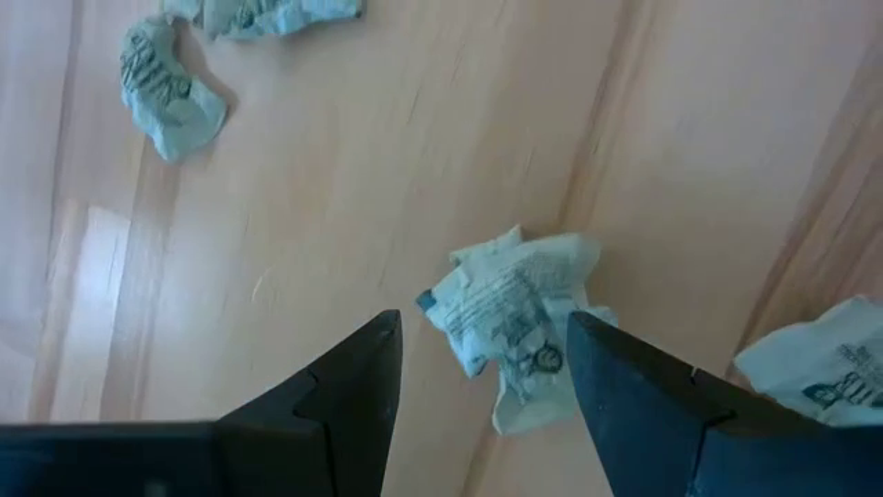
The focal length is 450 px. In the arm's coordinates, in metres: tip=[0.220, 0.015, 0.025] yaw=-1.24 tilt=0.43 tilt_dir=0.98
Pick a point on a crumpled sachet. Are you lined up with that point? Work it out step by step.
Crumpled sachet: pixel (515, 320)
Going straight down, the gripper lands at: (495, 323)
Gap right in the picture: about 0.004 m
Gap up in the picture: about 0.001 m
Picture right, in the arm's axes = (cos(yaw), sin(yaw)) = (cos(-1.24), sin(-1.24)) = (0.325, -0.946)
Picture up, in the arm's axes = (-sin(yaw), cos(yaw)) = (0.946, 0.325)
Move = gap right * picture right + gap up * picture up = 0.004 * (0.325, -0.946) + 0.001 * (0.946, 0.325) = (0.002, -0.003) m
Target = tip + move = (0.220, 0.015) + (0.002, -0.003) = (0.222, 0.012) m
Length of the move = sqrt(0.002^2 + (-0.003)^2) = 0.004 m
Lined up (within 0.02 m)? 0.004 < 0.02, so yes
